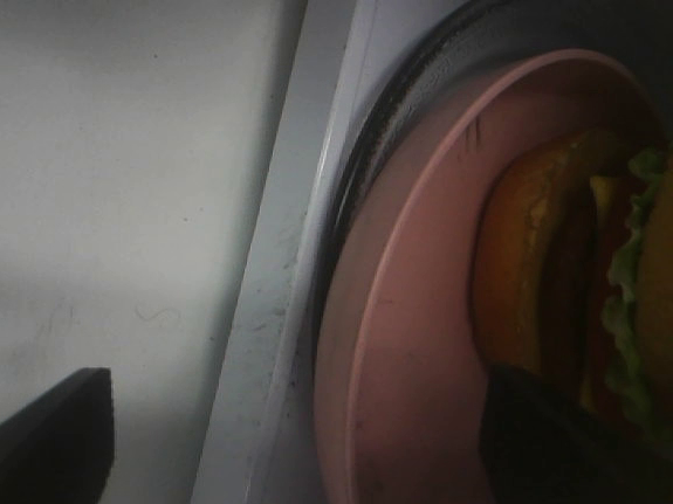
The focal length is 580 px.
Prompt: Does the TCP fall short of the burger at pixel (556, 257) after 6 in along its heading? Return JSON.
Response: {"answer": false}

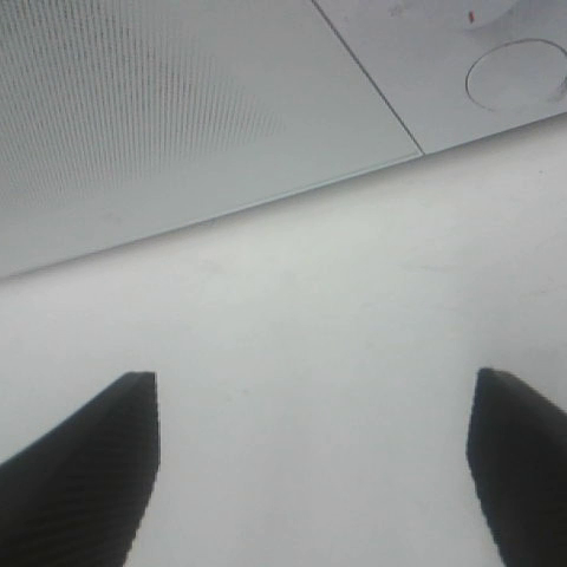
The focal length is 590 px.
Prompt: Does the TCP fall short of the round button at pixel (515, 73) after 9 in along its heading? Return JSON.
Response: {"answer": false}

